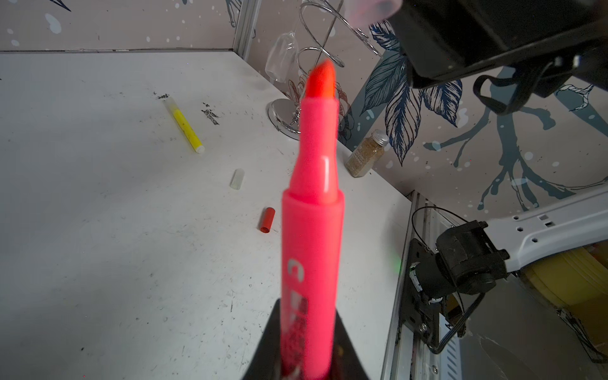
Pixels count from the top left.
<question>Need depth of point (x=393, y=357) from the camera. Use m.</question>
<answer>0.309 metres</answer>
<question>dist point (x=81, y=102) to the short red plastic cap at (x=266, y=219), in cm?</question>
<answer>33.7 centimetres</answer>
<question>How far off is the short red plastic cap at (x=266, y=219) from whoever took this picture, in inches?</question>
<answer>13.4 inches</answer>
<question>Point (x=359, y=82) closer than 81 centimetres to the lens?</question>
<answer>yep</answer>
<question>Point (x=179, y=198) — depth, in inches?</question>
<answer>12.2 inches</answer>
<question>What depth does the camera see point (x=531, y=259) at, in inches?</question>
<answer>11.3 inches</answer>
